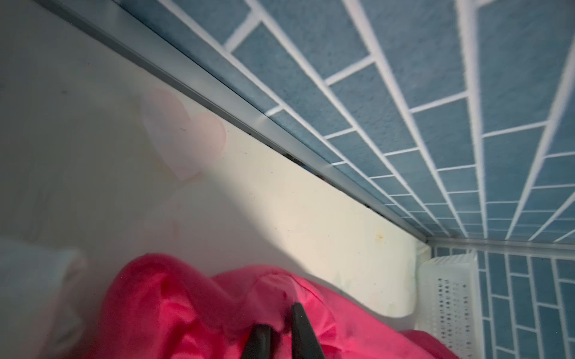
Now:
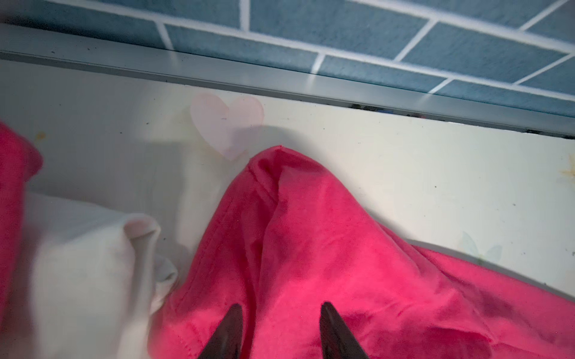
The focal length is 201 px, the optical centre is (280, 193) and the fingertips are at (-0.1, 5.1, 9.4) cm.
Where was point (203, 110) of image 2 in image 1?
[158, 107]
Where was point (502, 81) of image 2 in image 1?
[365, 174]
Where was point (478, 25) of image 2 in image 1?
[370, 143]
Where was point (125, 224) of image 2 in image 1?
[65, 272]
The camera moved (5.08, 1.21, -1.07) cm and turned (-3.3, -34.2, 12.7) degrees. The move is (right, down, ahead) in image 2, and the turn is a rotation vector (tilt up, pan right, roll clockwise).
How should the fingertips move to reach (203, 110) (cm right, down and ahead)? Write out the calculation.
Match in image 1: (158, 107)
Lens distortion: small
Without the rotation = (158, 107) rotated by (3.3, 34.2, -12.7) degrees = (274, 121)
Shift in x = 274 - 203 = 71 px
Pixels from centre = 274 - 280 = -6 px
Depth = (focal length × move right - pixels from centre × move ahead) / shift = (201 × 5.08 - (-6) × (-1.07)) / 71 = (1021.08 - 6.42) / 71 = 1014.66 / 71 = 14.3 cm
Right of the camera ≈ -5.5 cm
Down from the camera ≈ -5.5 cm
Offset = (right, down, depth) - fingertips = (-5.5, -5.5, 14.3) - (-0.1, 5.1, 9.4) = (-5.4, -10.6, 4.9) cm
Would closing now pinch that exact spot? no
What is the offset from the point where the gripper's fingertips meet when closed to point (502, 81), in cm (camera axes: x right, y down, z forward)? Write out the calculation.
Match in image 1: (365, 174)
Lens distortion: small
Without the rotation = (365, 174) rotated by (3.3, 34.2, -12.7) degrees = (577, 94)
Shift in x = 577 - 502 = 75 px
Pixels from centre = 577 - 280 = 297 px
Depth = (focal length × move right - pixels from centre × move ahead) / shift = (201 × 5.08 - 297 × (-1.07)) / 75 = (1021.08 - (-317.79)) / 75 = 1338.87 / 75 = 17.9 cm
Right of the camera ≈ 19.6 cm
Down from the camera ≈ -9.4 cm
Offset = (right, down, depth) - fingertips = (19.6, -9.4, 17.9) - (-0.1, 5.1, 9.4) = (19.7, -14.5, 8.5) cm
Would closing now pinch that exact spot? no
